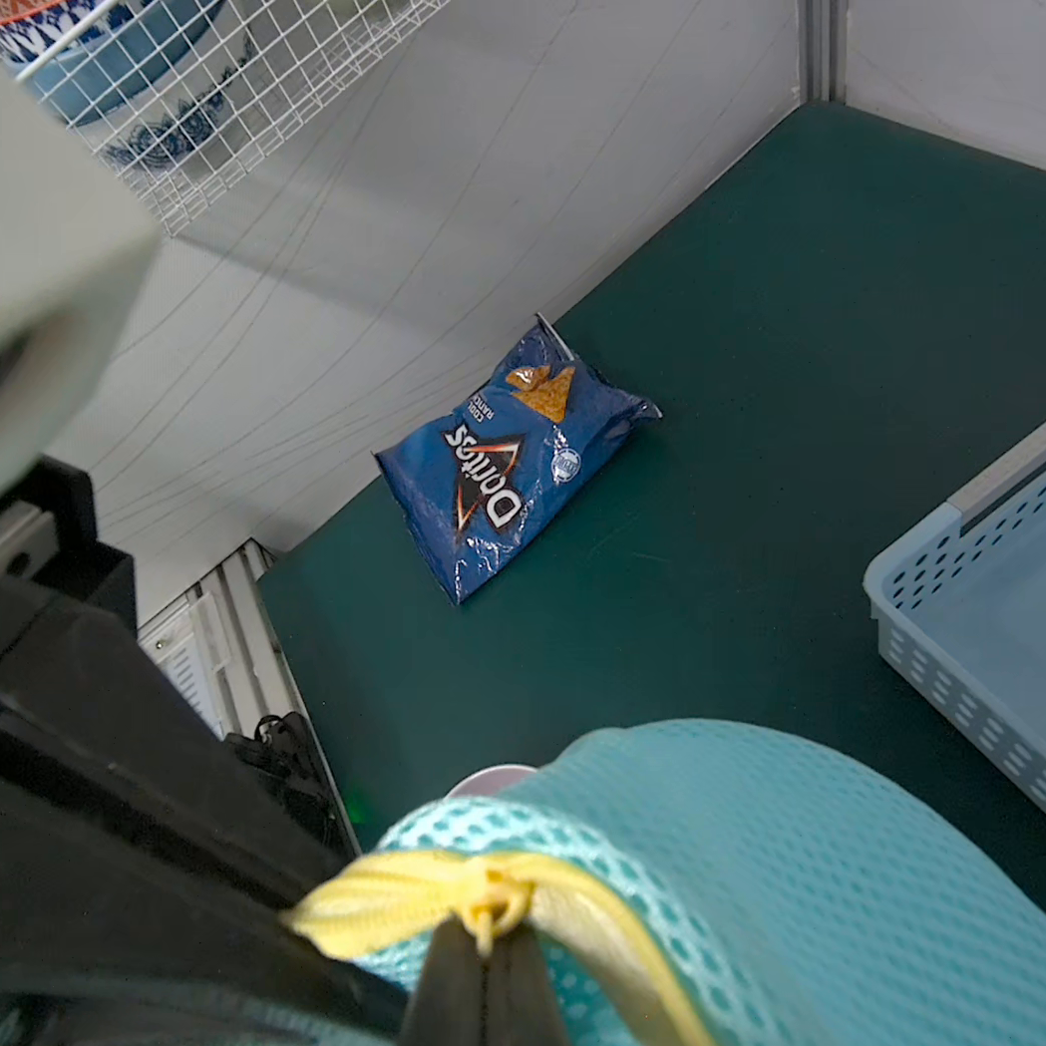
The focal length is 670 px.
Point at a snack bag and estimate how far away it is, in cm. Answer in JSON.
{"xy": [485, 471], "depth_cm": 58.2}
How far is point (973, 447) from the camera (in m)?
0.46
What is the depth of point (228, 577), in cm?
70.7
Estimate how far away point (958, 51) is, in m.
0.56
